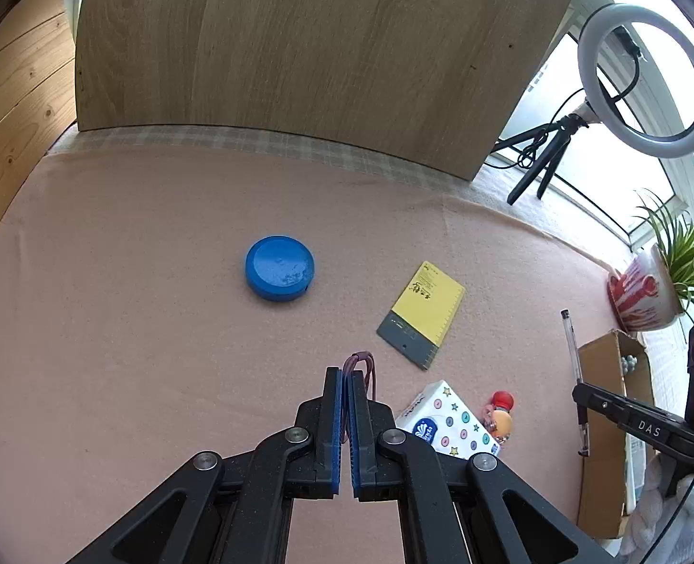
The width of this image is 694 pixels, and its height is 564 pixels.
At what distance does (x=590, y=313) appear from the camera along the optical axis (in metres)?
0.34

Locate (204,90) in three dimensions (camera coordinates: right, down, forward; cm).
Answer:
(-15.3, -21.2, 24.2)

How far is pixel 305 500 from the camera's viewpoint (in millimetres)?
141

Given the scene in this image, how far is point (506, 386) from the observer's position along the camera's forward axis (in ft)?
0.74

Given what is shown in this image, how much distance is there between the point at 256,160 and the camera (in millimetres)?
265

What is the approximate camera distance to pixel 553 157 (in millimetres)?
341

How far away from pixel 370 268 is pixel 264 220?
0.10 metres

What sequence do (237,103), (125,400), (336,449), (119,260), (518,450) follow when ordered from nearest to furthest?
(336,449), (125,400), (119,260), (518,450), (237,103)

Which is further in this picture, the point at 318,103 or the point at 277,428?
the point at 318,103

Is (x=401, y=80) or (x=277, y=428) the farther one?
(x=401, y=80)

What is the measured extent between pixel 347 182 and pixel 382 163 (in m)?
0.07

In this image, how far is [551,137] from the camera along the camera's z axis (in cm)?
34.7

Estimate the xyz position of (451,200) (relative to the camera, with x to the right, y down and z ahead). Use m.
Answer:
(0.121, -0.096, 0.318)

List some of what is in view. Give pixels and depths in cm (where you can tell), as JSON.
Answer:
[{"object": "windows", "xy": [557, 93]}, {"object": "ring light", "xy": [645, 80]}, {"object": "wooden board", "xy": [294, 54], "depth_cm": 23.2}]

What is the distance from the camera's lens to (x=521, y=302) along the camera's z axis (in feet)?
0.95

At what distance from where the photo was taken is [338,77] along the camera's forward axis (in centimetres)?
25.9

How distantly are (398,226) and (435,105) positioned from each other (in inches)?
6.53

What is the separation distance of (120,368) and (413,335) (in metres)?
0.21
